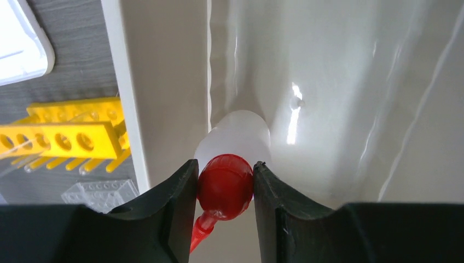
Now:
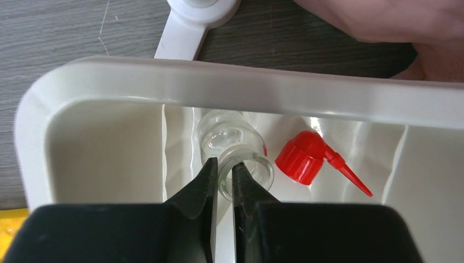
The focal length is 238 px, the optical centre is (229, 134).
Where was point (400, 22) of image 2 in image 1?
out of view
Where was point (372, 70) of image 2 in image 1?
out of view
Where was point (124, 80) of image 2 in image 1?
out of view
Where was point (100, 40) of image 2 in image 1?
out of view
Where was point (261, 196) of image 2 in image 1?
on the gripper
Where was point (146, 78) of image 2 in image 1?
out of view
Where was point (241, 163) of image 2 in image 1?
on the gripper
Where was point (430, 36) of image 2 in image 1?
out of view
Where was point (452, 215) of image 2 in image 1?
out of view
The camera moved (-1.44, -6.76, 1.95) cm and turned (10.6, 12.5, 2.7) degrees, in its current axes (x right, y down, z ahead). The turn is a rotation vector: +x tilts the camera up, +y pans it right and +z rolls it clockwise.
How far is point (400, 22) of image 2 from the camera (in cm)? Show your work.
Same point in image 1: out of view, so can't triangulate
Depth ≈ 11.4 cm
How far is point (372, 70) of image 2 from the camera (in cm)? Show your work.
Same point in image 1: out of view, so can't triangulate
Depth ≈ 19.9 cm
